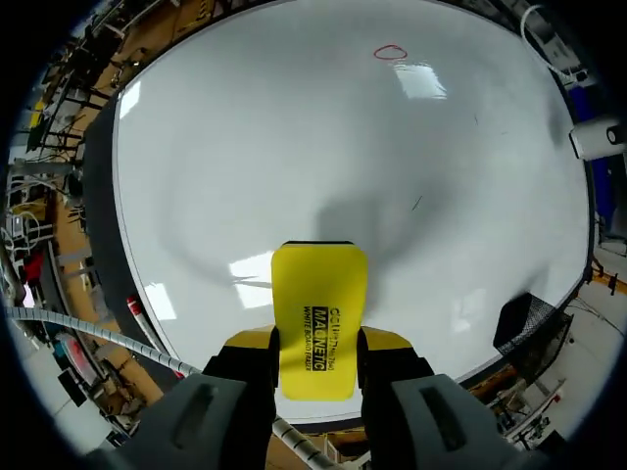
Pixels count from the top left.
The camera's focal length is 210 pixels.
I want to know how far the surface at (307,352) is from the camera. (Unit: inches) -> 3.8in
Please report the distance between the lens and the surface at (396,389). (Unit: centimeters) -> 5.0cm
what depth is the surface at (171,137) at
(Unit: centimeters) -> 16.3cm
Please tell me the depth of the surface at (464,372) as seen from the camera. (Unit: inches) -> 7.7in
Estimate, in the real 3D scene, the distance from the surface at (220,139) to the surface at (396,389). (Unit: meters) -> 0.215m
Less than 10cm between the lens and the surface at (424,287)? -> No
